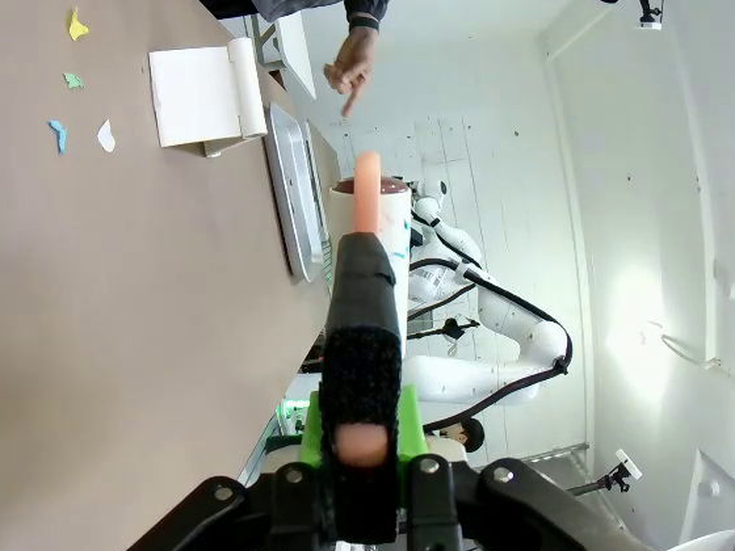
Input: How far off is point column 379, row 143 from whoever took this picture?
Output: 4.44 m.
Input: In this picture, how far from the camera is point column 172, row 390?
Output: Maybe 0.38 m.
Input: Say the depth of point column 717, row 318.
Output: Around 2.13 m.
